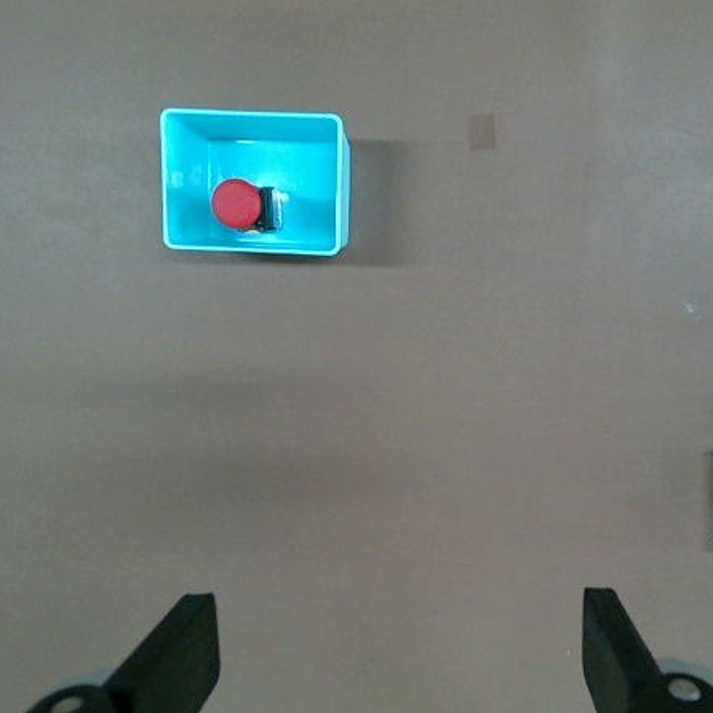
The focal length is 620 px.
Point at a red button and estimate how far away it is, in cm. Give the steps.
Position in the image: (237, 203)
Edges: (211, 204), (261, 204)
Size in pixels = 261 − 211 = 50 px
Real size ≈ 3.9 cm
Distance from the camera = focal length × real size / size in pixels = 620 × 3.9 / 50 = 48.4 cm
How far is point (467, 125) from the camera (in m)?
0.540
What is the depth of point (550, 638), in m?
0.617
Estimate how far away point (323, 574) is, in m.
0.613
